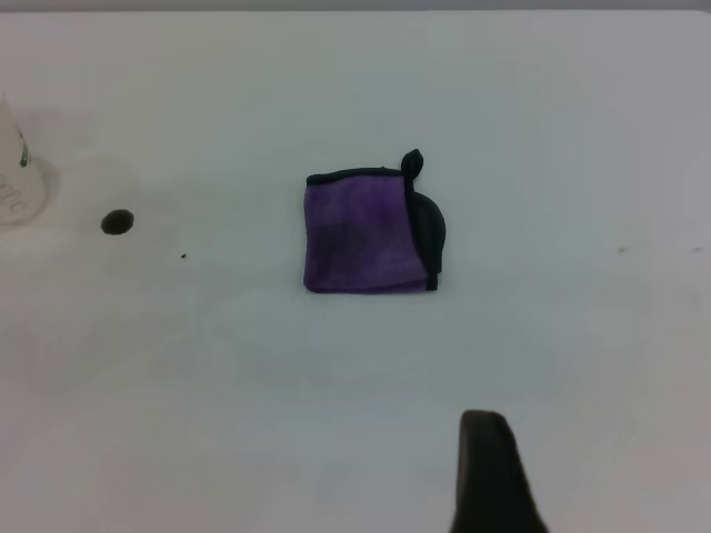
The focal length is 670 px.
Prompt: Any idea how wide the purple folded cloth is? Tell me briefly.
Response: 4.7 inches, roughly.

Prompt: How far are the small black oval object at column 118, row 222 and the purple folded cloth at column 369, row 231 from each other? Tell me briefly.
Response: It comes to 8.9 inches.

